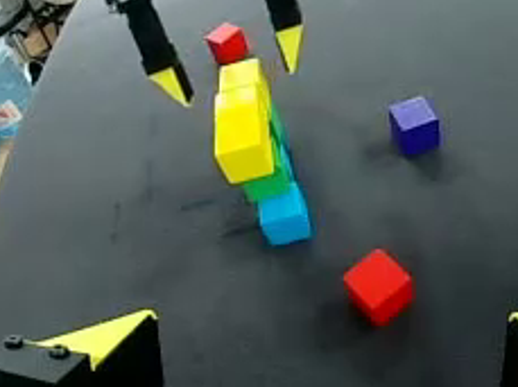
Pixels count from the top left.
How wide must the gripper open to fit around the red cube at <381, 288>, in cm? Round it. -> 3 centimeters
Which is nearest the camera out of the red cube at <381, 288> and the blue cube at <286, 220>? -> the red cube
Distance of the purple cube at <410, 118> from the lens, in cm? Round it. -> 36 centimeters
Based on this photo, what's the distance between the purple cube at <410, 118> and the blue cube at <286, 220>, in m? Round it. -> 0.12 meters
